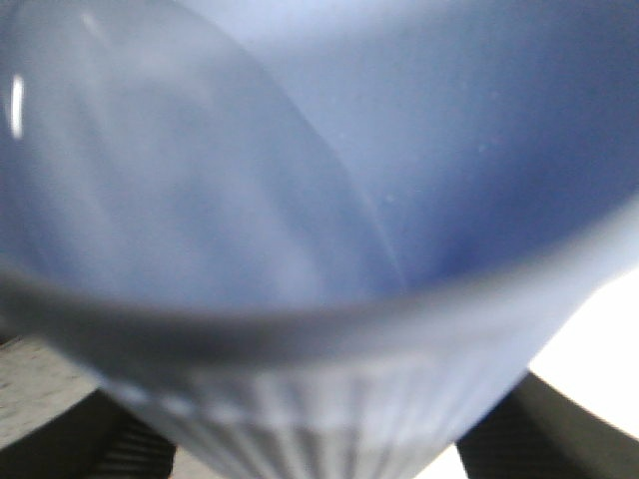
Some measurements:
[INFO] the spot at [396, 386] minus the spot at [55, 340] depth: -145 mm.
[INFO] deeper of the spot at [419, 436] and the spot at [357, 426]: The spot at [357, 426].
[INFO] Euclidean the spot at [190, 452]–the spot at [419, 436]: 34 mm.
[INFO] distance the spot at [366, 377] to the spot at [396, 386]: 23 mm.
